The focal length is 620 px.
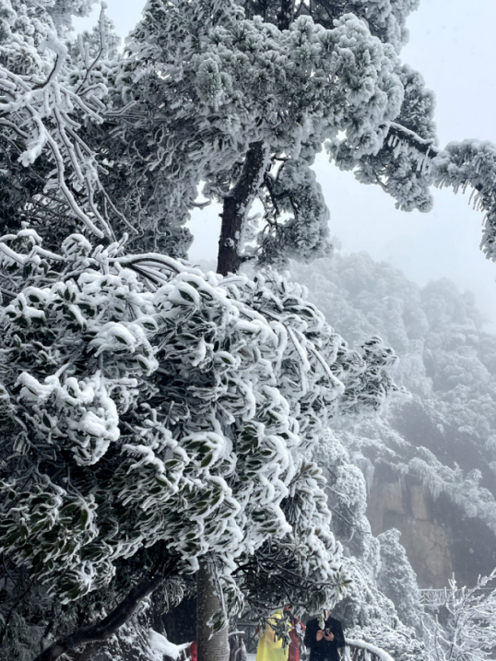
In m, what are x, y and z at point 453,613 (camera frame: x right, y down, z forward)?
(4.22, 5.81, 12.81)

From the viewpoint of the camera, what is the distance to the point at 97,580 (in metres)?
3.63

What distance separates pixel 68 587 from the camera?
336 centimetres

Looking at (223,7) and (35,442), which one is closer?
(35,442)

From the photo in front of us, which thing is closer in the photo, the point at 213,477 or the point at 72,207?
the point at 213,477

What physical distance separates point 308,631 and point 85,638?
411cm

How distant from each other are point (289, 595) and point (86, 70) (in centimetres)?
481

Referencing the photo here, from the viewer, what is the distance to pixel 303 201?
763cm

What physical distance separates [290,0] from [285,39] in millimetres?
2032

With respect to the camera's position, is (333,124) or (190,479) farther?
(333,124)

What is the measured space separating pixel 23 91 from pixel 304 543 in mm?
4192

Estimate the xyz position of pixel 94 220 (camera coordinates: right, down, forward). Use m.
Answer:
(-1.46, -1.04, 5.81)

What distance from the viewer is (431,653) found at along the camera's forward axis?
56.1 feet

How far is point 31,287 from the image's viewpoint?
325 cm

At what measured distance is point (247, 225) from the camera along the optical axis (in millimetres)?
7992

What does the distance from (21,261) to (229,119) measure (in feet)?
7.99

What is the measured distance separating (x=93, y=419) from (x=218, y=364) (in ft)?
2.86

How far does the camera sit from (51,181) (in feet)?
14.7

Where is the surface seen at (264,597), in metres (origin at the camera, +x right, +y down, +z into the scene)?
(0.15, 2.48, 5.78)

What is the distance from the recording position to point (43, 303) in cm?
317

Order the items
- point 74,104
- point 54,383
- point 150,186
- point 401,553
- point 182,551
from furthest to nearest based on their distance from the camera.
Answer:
1. point 401,553
2. point 150,186
3. point 74,104
4. point 182,551
5. point 54,383

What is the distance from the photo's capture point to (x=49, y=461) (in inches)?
136

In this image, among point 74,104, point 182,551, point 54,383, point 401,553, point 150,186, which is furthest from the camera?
point 401,553
